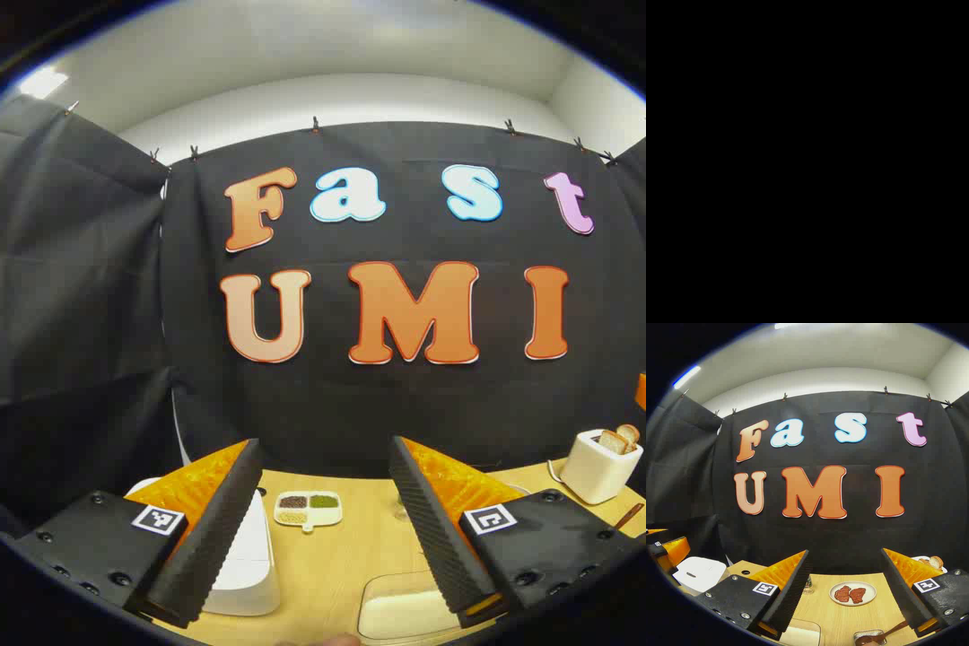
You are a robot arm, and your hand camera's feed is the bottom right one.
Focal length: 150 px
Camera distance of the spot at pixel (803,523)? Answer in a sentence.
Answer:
It's about 0.776 m away.
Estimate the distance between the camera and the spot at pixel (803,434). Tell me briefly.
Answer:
About 0.836 m.
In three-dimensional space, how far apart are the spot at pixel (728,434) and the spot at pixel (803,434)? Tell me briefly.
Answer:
Looks like 0.652 m.
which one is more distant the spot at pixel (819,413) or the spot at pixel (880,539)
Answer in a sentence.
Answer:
The spot at pixel (819,413) lies farther out.
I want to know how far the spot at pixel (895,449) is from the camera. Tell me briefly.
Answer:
Somewhere near 0.663 m.
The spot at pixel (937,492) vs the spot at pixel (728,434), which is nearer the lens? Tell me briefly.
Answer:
The spot at pixel (937,492), it seems.
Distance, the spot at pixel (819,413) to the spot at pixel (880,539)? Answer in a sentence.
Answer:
My estimate is 0.922 m.
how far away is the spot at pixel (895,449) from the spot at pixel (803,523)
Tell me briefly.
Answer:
Somewhere around 0.698 m.
